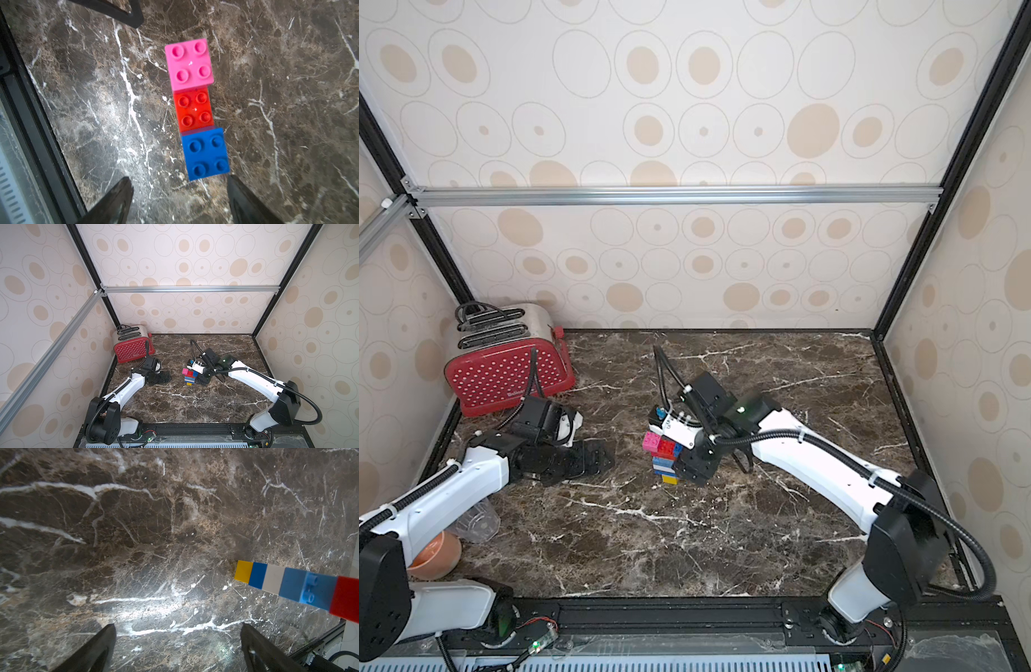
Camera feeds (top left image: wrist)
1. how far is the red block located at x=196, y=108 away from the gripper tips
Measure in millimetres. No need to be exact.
Something like 58 millimetres.
